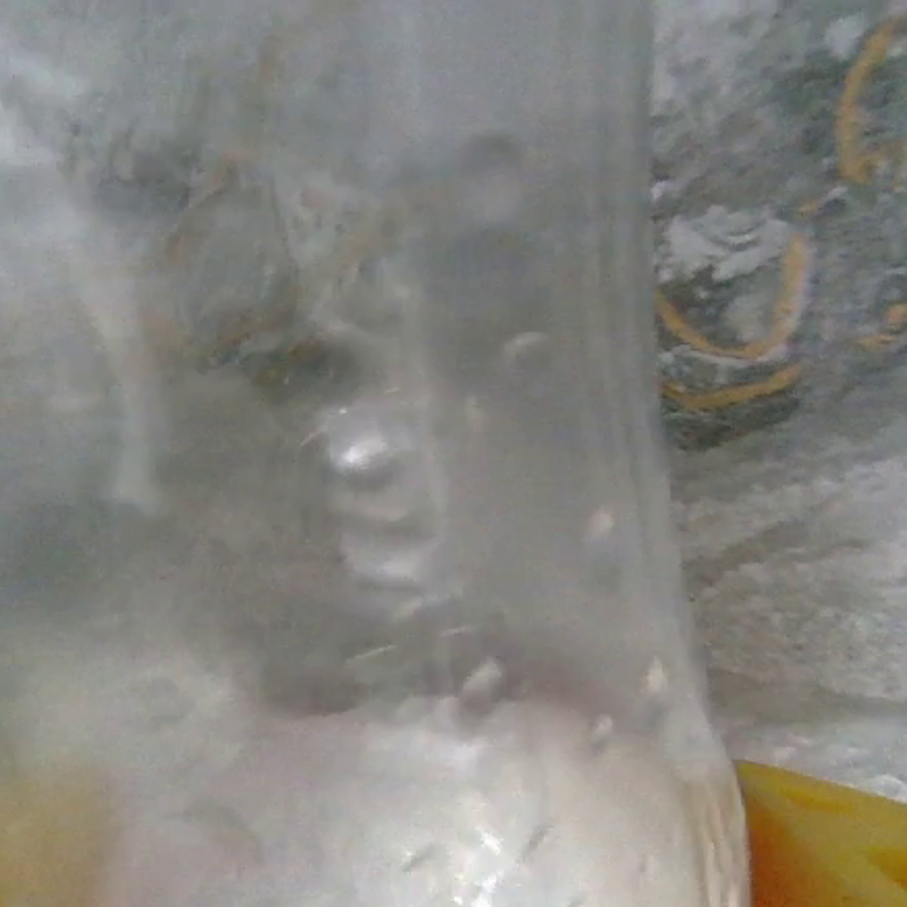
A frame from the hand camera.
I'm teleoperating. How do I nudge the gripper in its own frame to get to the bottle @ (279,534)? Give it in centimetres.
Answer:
Left 1.4 centimetres, up 2.9 centimetres, forward 1.2 centimetres
